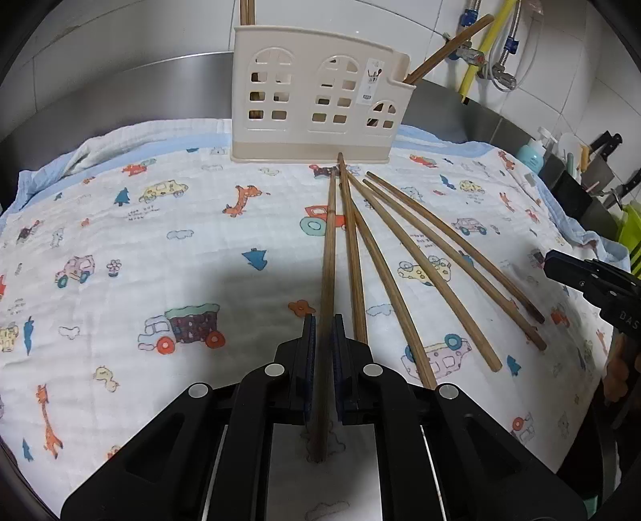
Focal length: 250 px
1. Next, the distance between the holder near column 317, row 100 and the printed cloth near column 160, row 249. Give it in millimetres. Number only.
188
2. Next, the distance between point column 495, row 307 and point column 377, row 349. Give it in millimetres. Number only.
119
3. Find the depth of the holder near column 317, row 100. Give it in millimetres. Number only.
201
4. depth of point column 377, row 349
Give it in millimetres. Number only.
134
5. When you look at this photo, can you tell me which of the two, point column 459, row 380 or the printed cloth near column 160, row 249, is positioned farther away from the camera that took it?
printed cloth near column 160, row 249
6. need distance point column 172, row 263 to point column 459, row 380
Give it in millimetres. Number only.
202
